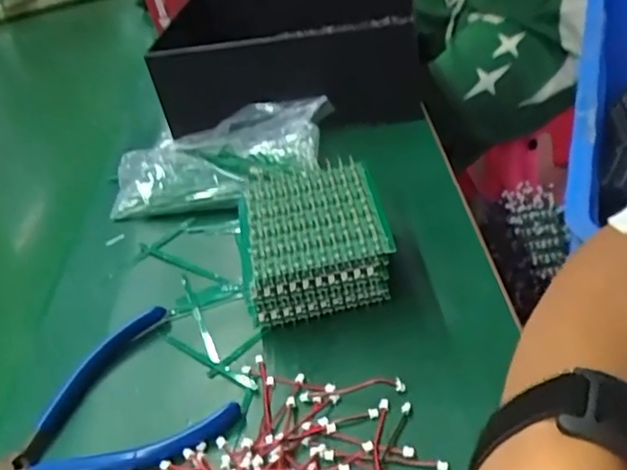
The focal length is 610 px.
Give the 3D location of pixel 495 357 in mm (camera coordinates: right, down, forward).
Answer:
(104, 70, 348)

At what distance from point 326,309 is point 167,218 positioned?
0.19 meters

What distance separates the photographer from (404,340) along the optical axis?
35.3 centimetres

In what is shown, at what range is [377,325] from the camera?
0.36 m

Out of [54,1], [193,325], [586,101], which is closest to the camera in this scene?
[193,325]

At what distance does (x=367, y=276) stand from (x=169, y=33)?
1.408ft

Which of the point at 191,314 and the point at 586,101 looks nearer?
the point at 191,314

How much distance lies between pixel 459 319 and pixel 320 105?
24.1 cm

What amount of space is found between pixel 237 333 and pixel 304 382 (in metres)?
0.06

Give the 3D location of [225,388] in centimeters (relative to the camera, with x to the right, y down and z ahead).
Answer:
(-5.0, 8.7, 34.5)

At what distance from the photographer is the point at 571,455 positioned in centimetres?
18.2

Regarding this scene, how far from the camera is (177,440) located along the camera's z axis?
308mm

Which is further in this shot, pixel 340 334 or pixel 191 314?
pixel 191 314

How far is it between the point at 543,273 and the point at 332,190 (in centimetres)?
44.0

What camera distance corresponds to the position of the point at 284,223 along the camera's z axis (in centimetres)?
36.5

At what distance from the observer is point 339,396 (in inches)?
12.57

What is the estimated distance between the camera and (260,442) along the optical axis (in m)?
0.30

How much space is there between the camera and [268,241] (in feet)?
1.16

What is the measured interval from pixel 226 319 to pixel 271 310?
4.4 cm

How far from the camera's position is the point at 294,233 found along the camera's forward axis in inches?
13.99

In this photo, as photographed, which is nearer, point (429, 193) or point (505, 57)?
point (429, 193)

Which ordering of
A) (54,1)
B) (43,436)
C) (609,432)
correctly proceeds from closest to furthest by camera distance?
(609,432) < (43,436) < (54,1)

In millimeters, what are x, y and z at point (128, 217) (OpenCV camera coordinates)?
(-151, -14, 495)
